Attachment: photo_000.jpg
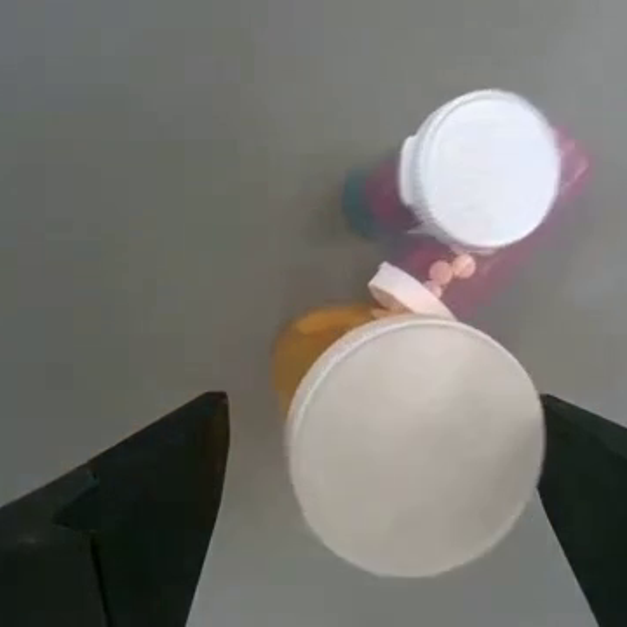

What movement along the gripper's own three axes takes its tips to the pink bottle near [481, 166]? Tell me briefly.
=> The move is 1.5 cm to the right, 4.7 cm up and 0.1 cm forward.
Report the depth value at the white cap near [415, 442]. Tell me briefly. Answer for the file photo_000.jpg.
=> Its depth is about 9.2 cm.
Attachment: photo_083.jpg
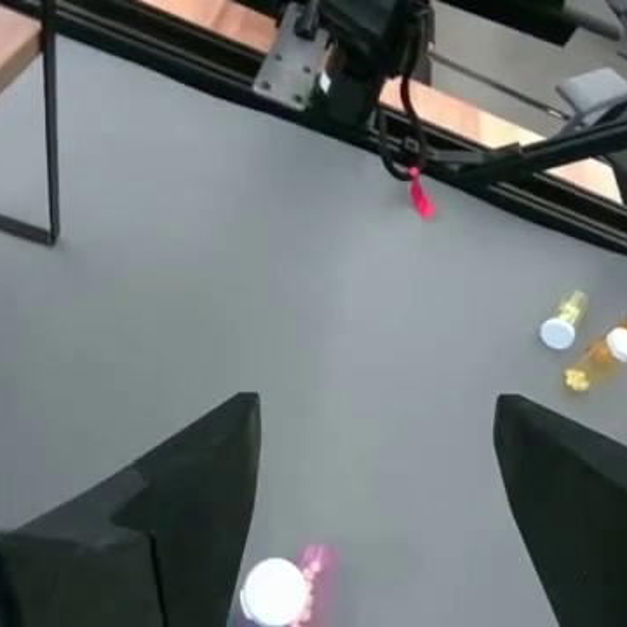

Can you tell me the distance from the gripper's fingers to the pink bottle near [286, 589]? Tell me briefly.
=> About 15.9 cm straight-line.
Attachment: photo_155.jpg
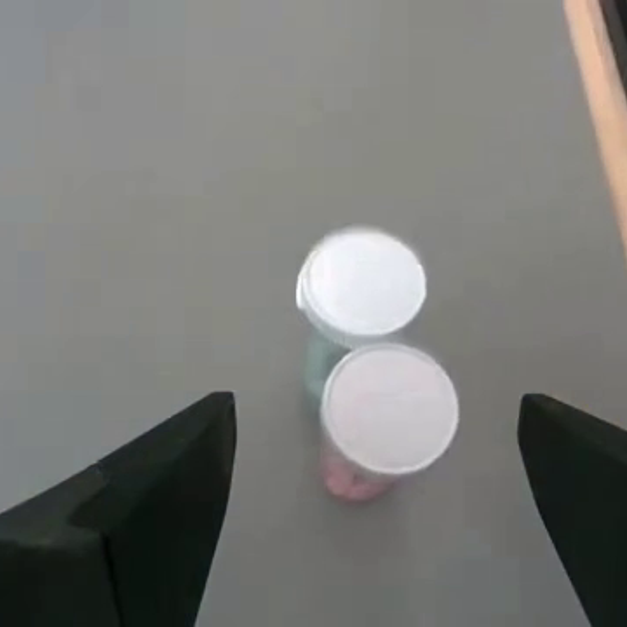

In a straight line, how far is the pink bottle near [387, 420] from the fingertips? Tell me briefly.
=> 0.5 cm.
